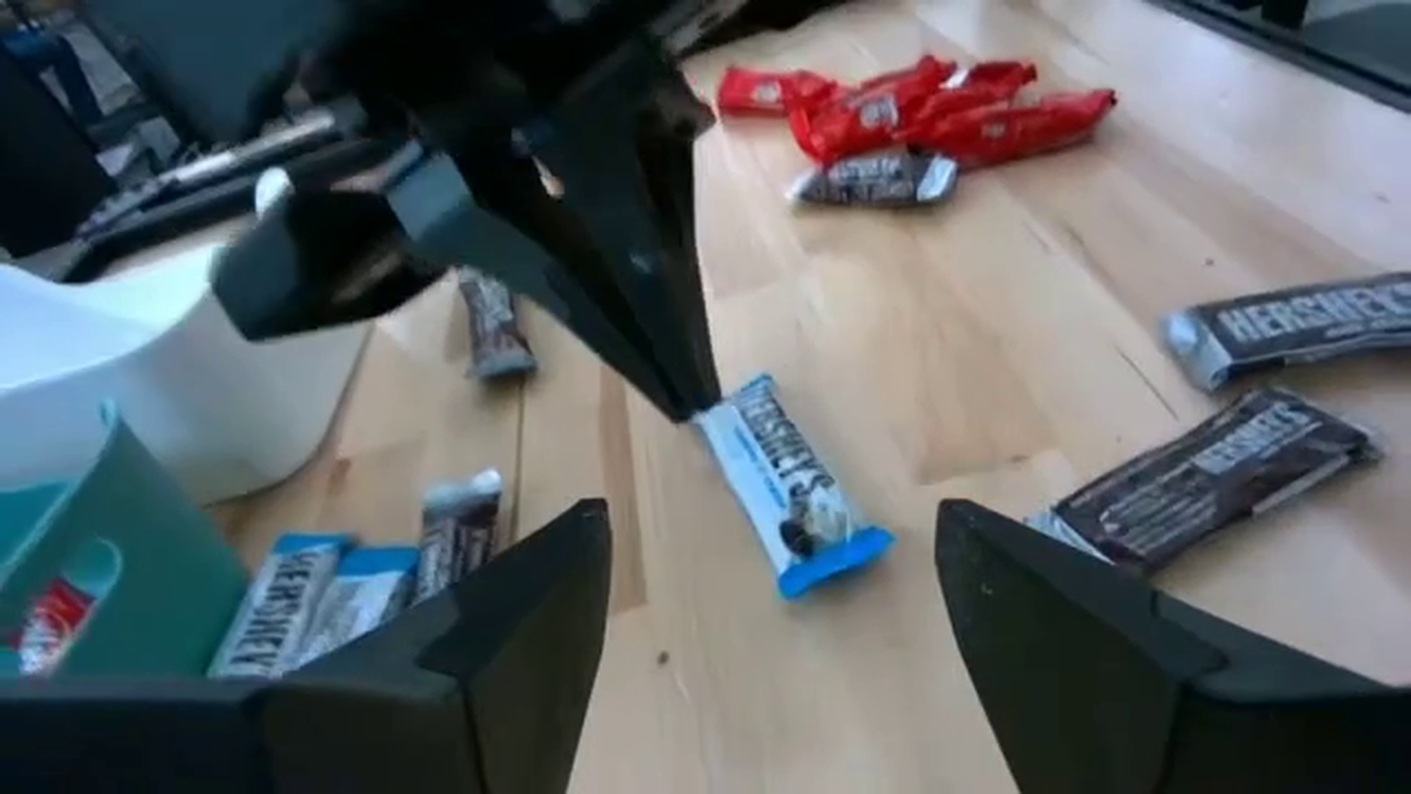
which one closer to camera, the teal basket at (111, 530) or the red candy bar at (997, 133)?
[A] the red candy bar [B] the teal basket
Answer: B
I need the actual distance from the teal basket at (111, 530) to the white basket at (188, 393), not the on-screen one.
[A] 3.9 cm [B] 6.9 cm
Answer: B
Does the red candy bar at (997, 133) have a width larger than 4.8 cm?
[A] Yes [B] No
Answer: B
